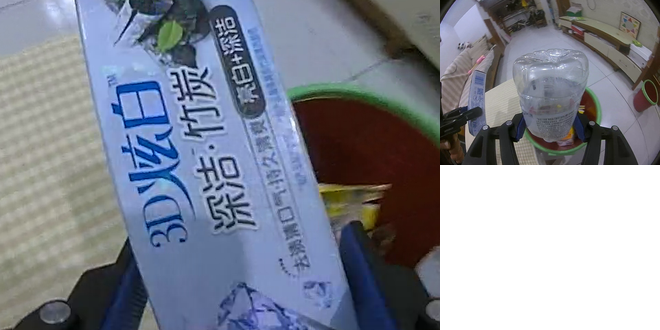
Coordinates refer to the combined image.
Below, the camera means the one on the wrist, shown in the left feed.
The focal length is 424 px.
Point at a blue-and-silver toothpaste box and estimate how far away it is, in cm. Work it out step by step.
Position in the image: (212, 174)
Opposite edges: (131, 246), (317, 185)
Apparent span = √((317 − 131)² + (246 − 185)²) = 196 px
True span ≈ 4.7 cm
Distance = focal length × true span ÷ apparent span = 424 × 4.7 ÷ 196 = 10.2 cm
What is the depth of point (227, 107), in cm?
10.5
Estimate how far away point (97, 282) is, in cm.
8.9
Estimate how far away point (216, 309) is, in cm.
9.1
